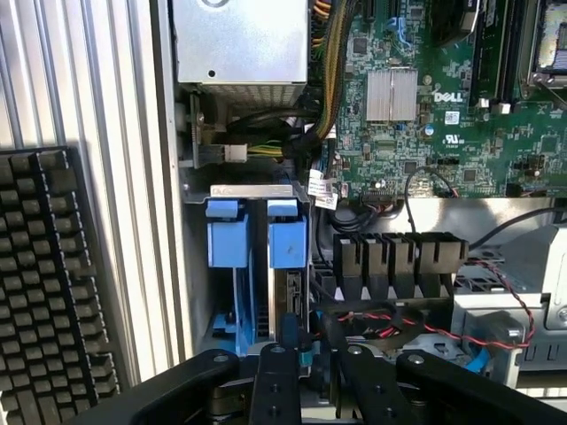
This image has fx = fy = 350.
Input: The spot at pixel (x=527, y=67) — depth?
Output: I'd say 30.9cm.
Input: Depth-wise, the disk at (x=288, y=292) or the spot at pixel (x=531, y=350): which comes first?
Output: The disk at (x=288, y=292) is nearer.
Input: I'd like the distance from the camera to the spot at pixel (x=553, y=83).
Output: Somewhere near 31.1cm.
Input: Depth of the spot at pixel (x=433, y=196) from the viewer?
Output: Maybe 33.6cm.
